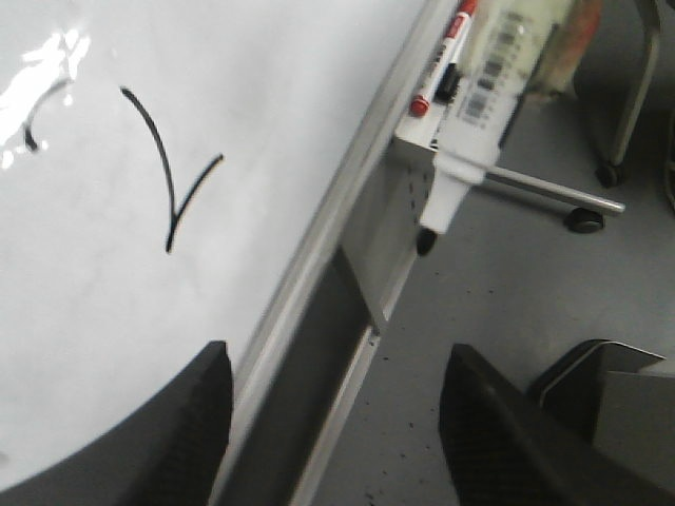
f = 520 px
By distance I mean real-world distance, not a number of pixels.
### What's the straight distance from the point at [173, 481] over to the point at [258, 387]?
about 16.9 cm

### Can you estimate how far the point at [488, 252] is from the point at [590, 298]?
about 21.7 cm

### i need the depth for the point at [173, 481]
about 7.7 cm

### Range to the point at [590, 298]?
about 107.1 cm

